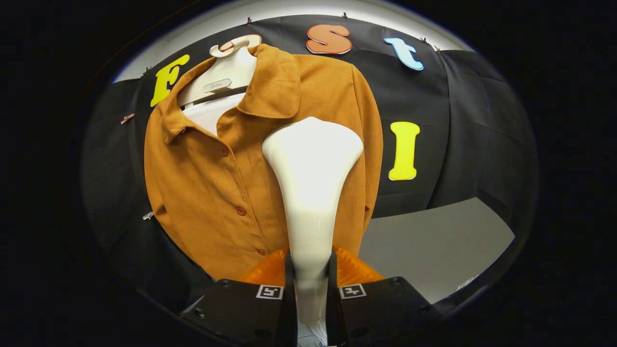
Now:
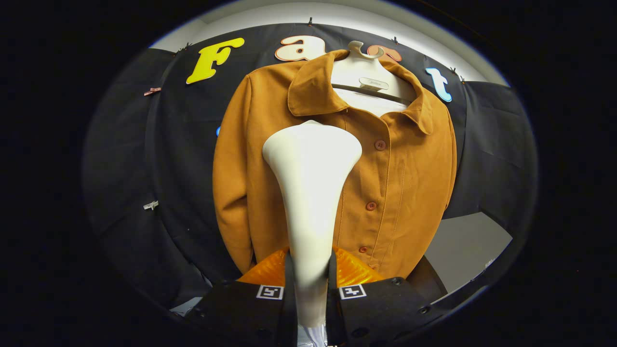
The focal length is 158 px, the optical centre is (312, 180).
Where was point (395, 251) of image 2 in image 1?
hidden
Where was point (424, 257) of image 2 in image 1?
hidden
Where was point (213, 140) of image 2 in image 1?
hidden
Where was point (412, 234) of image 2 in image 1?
hidden
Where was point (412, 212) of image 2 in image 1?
hidden
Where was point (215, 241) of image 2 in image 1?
hidden
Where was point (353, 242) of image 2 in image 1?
[246, 244]
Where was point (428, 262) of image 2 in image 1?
hidden
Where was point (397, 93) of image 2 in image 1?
[253, 80]
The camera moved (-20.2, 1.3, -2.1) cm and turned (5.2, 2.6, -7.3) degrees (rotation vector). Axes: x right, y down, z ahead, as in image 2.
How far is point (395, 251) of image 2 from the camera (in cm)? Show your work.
Same point in image 1: hidden, so can't triangulate
Depth ≈ 24.1 cm
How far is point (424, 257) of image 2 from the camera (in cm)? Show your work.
Same point in image 1: hidden, so can't triangulate
Depth ≈ 24.4 cm
